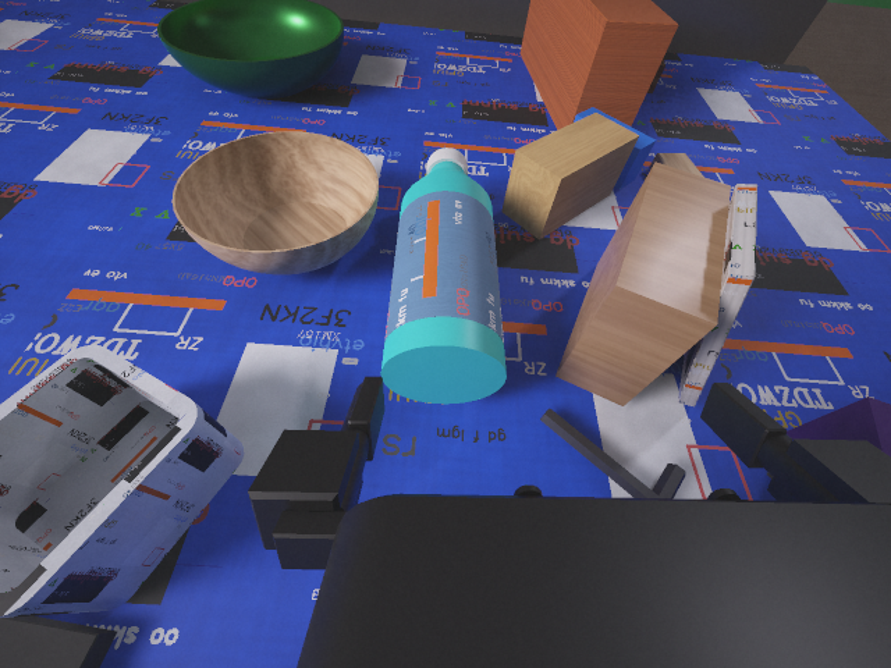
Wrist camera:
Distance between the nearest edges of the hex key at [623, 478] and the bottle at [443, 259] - 30 millimetres
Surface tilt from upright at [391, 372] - 0°
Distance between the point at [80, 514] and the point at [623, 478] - 244 millimetres
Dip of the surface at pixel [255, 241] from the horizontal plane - 0°
